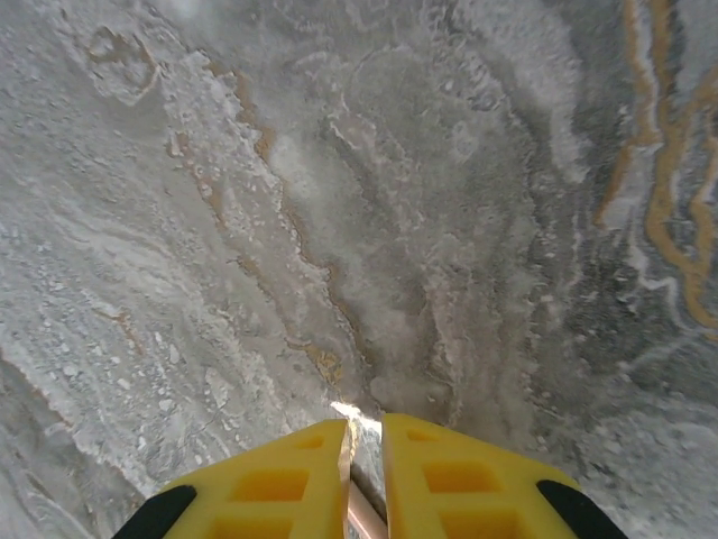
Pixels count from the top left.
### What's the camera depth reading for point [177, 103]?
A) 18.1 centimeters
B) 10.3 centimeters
B) 10.3 centimeters

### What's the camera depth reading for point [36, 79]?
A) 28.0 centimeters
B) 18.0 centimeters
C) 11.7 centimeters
C) 11.7 centimeters

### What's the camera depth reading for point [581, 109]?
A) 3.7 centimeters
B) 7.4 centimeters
B) 7.4 centimeters

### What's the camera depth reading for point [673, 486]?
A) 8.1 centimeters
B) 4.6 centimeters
A) 8.1 centimeters

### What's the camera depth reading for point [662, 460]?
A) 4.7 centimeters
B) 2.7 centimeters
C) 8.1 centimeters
C) 8.1 centimeters

